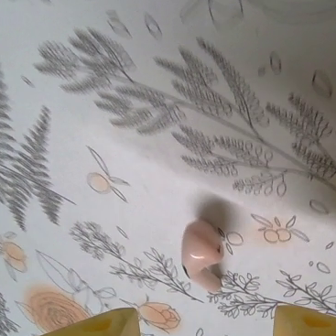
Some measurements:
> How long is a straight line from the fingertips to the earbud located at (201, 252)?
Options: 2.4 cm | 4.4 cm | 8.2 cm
2.4 cm
